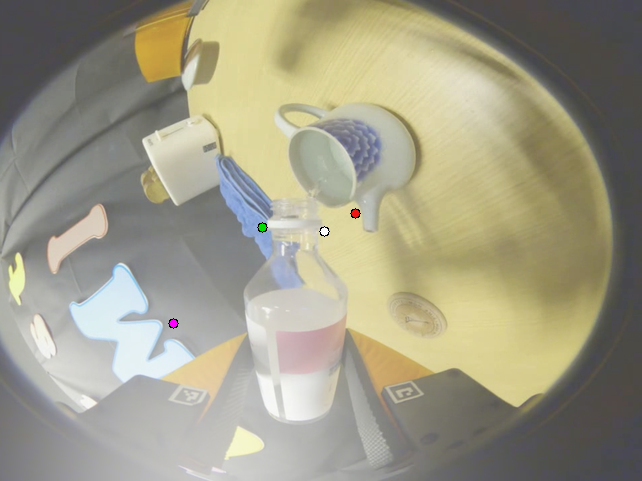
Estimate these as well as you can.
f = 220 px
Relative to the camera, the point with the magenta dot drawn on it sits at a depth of 403 mm.
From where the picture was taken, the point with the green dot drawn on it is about 432 mm away.
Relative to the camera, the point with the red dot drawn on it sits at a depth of 241 mm.
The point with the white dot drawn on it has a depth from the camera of 317 mm.
